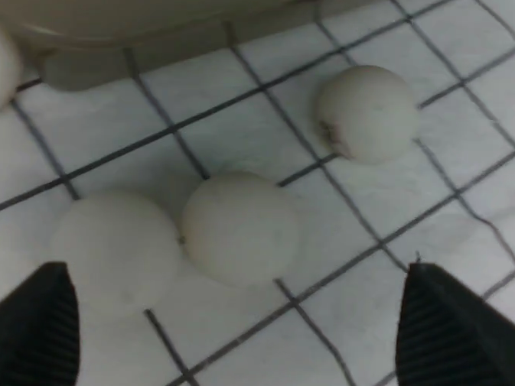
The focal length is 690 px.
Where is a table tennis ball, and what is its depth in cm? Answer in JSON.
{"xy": [239, 213], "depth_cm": 22.8}
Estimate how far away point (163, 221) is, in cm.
22.3
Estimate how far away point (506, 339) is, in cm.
9.0
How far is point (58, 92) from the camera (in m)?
0.27
